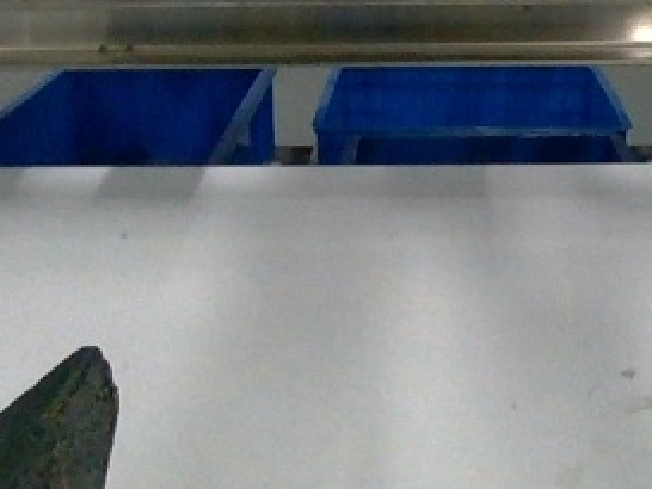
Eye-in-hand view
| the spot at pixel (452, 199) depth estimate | 53 centimeters |
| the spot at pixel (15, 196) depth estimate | 56 centimeters |
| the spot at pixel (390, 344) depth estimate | 43 centimeters |
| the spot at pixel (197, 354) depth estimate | 44 centimeters |
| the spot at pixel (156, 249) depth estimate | 51 centimeters |
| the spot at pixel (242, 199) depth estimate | 54 centimeters |
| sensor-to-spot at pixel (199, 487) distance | 38 centimeters |
